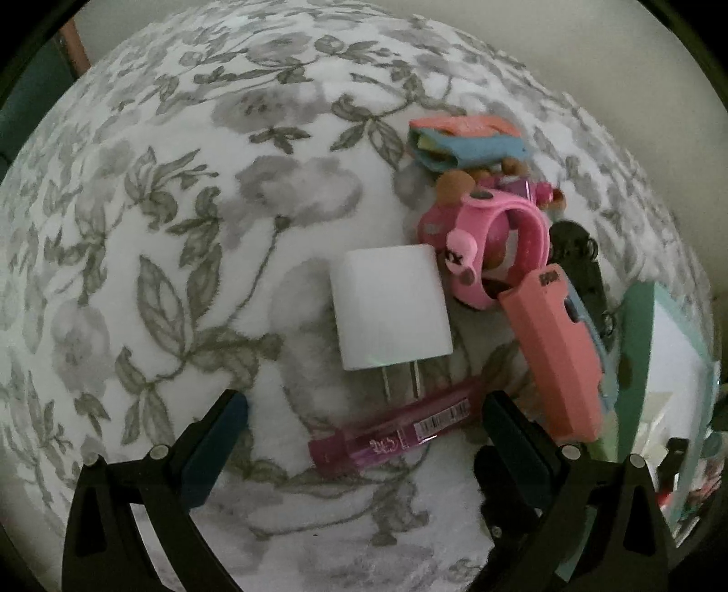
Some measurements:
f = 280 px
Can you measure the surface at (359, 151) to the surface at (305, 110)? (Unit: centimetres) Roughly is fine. about 5 centimetres
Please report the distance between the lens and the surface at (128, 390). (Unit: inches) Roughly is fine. about 4 inches
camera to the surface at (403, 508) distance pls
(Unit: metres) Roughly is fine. about 0.11 metres
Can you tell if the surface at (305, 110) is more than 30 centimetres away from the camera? no
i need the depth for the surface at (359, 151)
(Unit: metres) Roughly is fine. about 0.14 metres
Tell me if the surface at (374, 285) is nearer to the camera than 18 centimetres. yes
